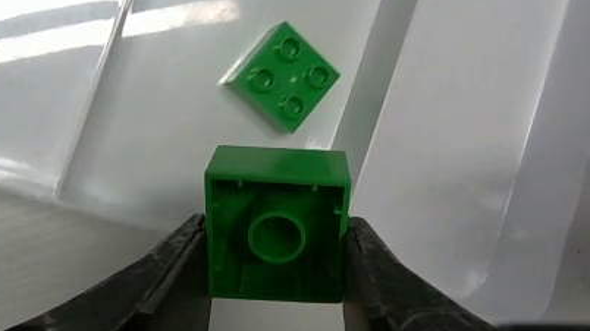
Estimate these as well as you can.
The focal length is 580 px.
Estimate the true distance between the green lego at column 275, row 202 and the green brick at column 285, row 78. 4.3 in.
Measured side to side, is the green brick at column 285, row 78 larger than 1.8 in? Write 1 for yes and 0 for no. 0
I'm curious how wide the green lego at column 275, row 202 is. 1.2 in.
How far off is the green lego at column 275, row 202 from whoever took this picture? 5.0 in.
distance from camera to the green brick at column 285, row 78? 8.9 in.
